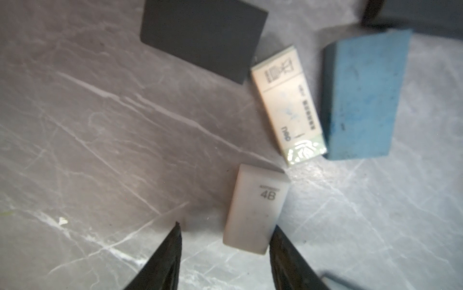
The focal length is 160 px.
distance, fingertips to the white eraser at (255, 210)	1.1 inches
